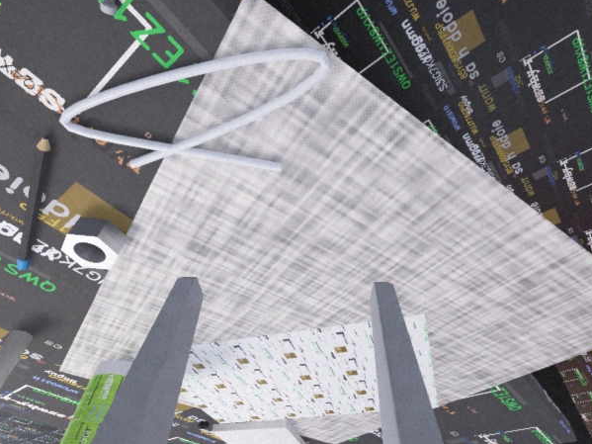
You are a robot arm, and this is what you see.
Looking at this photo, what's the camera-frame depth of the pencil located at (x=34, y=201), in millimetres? 222 mm, roughly.
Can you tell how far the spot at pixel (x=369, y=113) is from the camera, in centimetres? Looks like 17.9 cm.
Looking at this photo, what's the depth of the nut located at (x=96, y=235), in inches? Estimated at 9.0 in.
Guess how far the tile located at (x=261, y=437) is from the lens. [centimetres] Roughly 50.8 cm.
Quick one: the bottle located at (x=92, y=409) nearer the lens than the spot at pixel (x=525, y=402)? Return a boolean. True
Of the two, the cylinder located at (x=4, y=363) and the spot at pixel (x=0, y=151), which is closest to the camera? It looks like the spot at pixel (x=0, y=151) is nearer.
